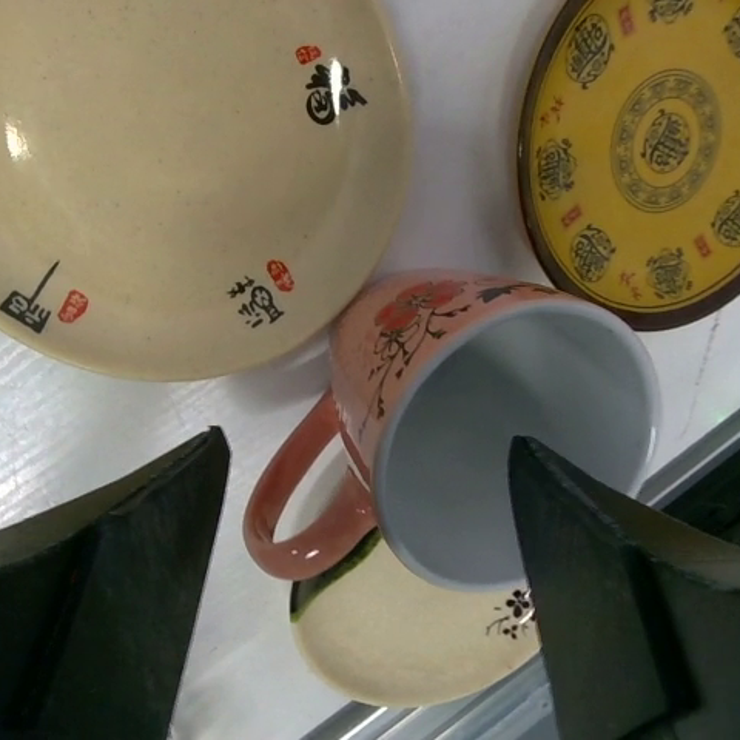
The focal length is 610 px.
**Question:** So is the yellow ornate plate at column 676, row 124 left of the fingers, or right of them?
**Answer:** Looks like right.

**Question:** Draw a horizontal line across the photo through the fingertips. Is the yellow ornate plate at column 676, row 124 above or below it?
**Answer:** The yellow ornate plate at column 676, row 124 appears above the fingertips in the photo.

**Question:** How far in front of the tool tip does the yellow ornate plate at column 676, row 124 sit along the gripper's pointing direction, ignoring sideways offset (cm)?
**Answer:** That'd be 15.4 centimetres.

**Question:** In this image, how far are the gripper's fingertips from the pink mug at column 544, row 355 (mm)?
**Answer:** About 61 millimetres from the pink mug at column 544, row 355.

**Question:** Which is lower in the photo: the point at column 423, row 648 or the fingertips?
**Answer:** In the photo, the point at column 423, row 648 appears lower than the fingertips.

